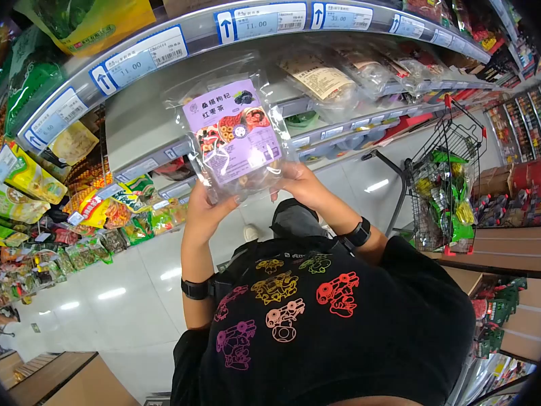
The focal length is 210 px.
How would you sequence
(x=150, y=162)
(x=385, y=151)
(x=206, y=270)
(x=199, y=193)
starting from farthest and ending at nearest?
(x=385, y=151) > (x=150, y=162) > (x=206, y=270) > (x=199, y=193)

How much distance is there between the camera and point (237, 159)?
0.900 ft

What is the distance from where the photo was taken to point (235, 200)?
10.98 inches

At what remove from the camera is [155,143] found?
0.336 metres

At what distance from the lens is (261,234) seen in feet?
4.439

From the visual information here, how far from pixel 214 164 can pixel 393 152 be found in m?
1.631

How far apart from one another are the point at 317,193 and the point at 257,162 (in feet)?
0.369

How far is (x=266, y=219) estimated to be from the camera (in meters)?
1.296

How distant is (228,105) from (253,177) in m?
0.106

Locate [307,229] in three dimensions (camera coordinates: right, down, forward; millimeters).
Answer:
(108, 78, 599)

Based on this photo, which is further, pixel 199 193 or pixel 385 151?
pixel 385 151

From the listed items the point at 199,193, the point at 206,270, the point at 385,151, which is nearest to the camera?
the point at 199,193

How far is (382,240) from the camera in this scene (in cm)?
35.2

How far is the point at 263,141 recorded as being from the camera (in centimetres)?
27.9

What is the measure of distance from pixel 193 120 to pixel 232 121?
2.22 inches

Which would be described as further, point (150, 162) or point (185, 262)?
point (150, 162)

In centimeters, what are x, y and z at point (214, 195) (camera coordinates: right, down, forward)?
(-8.3, -1.2, 30.1)

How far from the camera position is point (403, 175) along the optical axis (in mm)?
1106

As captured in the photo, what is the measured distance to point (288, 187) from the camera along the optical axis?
31.7cm

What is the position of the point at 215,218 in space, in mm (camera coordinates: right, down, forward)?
(-76, 22, 283)

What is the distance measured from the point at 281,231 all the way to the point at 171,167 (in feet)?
1.243

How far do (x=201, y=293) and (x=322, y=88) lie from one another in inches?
16.64

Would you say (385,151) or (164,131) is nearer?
(164,131)
